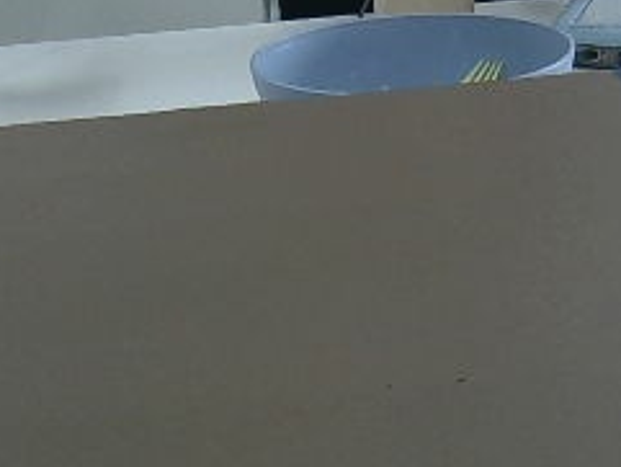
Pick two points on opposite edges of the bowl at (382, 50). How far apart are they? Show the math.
Physical span ≈ 19.8 cm
Opposite edges: (250, 65), (571, 36)
Span in the image = sqrt((571 - 250)^2 + (65 - 36)^2) = 322 px
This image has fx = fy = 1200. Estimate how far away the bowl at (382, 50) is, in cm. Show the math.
Distance = focal length * physical span / span in the image = 1200 * 19.8 / 322 = 73.8 cm
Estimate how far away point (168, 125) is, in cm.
60.9
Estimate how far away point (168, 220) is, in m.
0.49
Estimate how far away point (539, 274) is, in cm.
42.2
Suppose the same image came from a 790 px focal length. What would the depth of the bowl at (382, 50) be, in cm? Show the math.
Distance = focal length * physical span / span in the image = 790 * 19.8 / 322 = 48.6 cm
